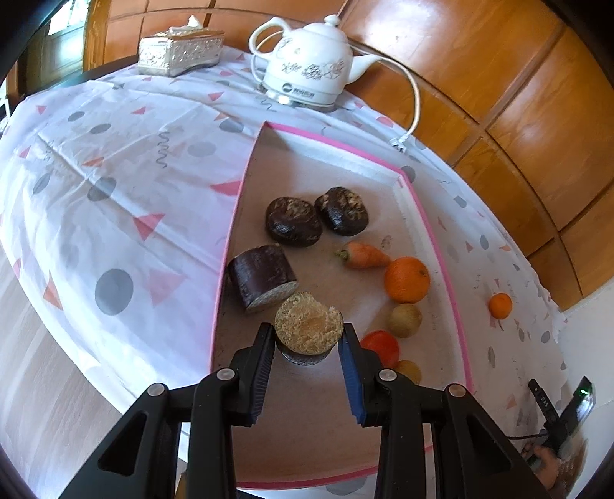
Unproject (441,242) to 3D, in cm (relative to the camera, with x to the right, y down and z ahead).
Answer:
(18.2, -3.3, 27.6)

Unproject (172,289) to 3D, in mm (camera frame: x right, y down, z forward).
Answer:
(-81, 13, 128)

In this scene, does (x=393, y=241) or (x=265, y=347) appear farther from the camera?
(x=393, y=241)

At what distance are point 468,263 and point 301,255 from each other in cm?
27.8

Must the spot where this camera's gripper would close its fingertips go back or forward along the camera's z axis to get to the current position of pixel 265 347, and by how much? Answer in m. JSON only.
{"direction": "back", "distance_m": 0.037}

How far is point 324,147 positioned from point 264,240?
148mm

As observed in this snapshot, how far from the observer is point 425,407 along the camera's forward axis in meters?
0.061

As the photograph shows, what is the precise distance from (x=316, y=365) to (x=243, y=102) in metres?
0.351

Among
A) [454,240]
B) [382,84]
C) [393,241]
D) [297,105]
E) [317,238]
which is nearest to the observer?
[317,238]

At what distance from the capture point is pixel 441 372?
167 mm

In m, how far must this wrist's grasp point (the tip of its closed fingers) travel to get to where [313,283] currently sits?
0.043

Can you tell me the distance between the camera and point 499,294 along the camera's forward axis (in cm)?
25.9

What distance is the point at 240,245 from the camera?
0.159 meters

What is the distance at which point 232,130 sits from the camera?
235mm

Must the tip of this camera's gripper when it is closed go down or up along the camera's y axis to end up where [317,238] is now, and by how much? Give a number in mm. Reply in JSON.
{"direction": "up", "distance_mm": 56}

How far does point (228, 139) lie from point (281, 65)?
204mm

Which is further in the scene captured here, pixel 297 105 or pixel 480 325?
pixel 297 105

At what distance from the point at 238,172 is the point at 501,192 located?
57.4 cm

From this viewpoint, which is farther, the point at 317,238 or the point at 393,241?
the point at 393,241

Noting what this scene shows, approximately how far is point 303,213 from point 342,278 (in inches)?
2.23

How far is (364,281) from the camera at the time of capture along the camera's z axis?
0.606ft

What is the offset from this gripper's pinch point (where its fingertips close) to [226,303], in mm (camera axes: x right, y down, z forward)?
(-47, -13, 4)

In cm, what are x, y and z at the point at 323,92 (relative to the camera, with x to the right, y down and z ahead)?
(3.1, -29.5, 31.7)

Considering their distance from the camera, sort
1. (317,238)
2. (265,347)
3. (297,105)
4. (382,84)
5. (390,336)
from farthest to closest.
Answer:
1. (382,84)
2. (297,105)
3. (317,238)
4. (390,336)
5. (265,347)

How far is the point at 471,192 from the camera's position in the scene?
16.63 inches

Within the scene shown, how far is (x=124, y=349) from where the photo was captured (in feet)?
0.330

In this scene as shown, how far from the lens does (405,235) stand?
0.241 m
